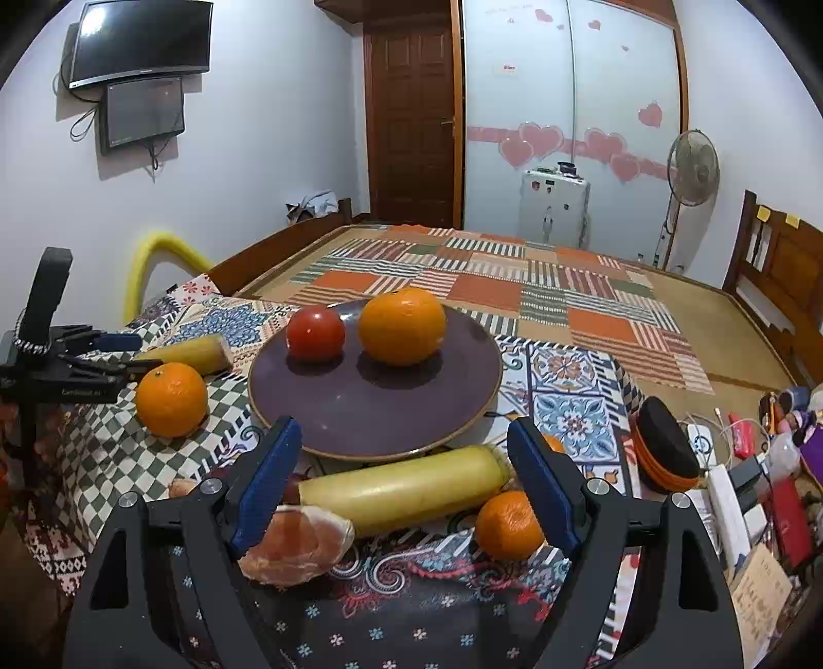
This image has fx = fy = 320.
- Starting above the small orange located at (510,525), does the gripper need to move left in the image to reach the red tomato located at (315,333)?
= yes
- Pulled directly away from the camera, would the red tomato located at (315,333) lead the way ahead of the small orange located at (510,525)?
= yes
